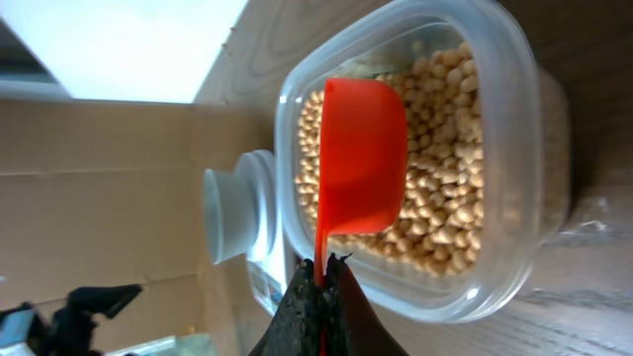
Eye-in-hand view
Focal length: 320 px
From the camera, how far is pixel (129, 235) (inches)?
The depth is 41.4 in.
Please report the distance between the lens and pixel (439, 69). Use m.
0.136 m, roughly.
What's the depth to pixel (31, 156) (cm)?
About 95.2 cm from the camera.
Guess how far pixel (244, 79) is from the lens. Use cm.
It's about 53.5 cm away.
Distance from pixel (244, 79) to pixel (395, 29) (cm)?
About 44.1 cm apart.
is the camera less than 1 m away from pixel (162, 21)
Yes.
